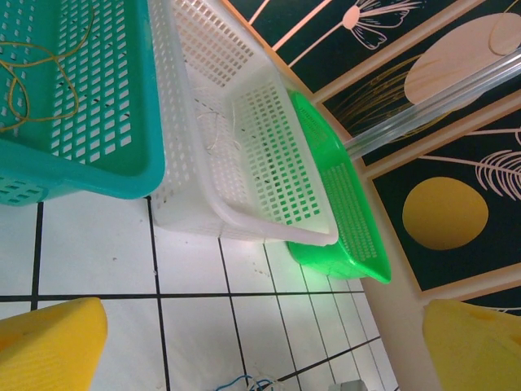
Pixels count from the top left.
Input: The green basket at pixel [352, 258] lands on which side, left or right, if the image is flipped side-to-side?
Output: Left
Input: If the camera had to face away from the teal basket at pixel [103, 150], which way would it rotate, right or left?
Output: Right
